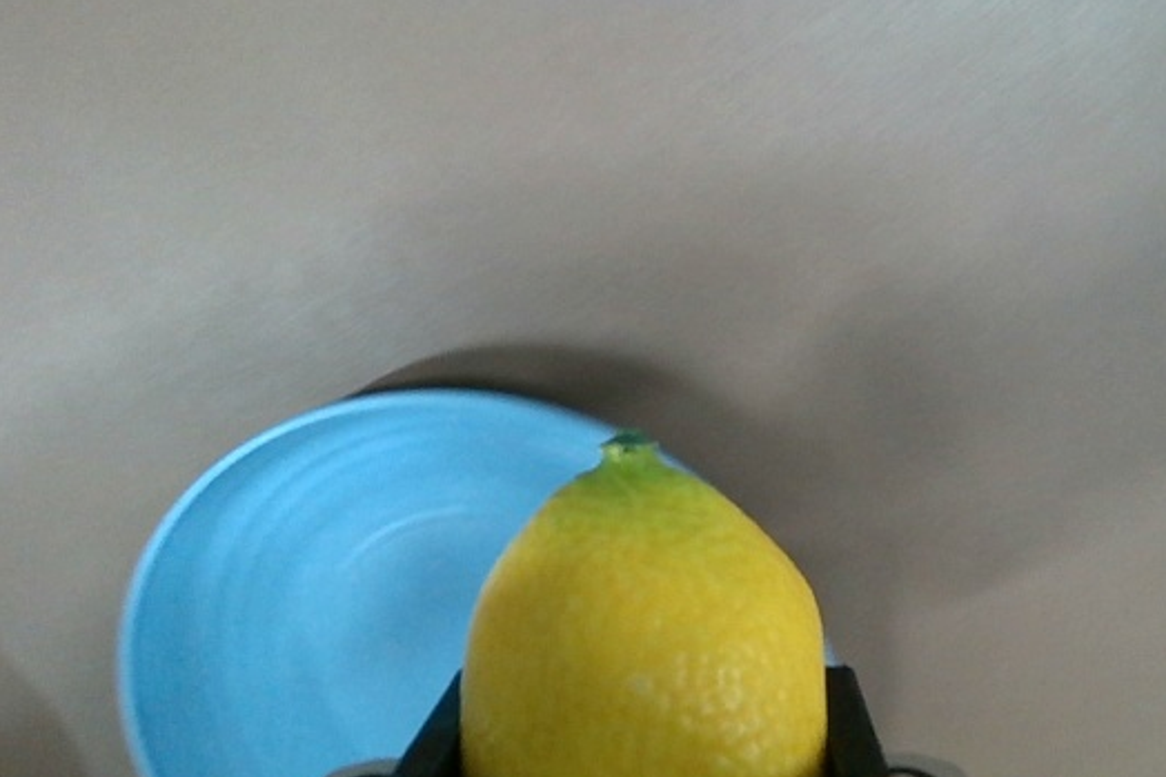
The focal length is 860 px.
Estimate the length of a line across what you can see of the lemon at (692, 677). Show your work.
Actual size ≈ 5.4 cm
Endpoints: (461, 677), (824, 677)
Apparent size = 824 - 461 = 363 px
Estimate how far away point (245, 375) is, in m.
0.240
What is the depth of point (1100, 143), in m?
0.202
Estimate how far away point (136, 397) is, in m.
0.246
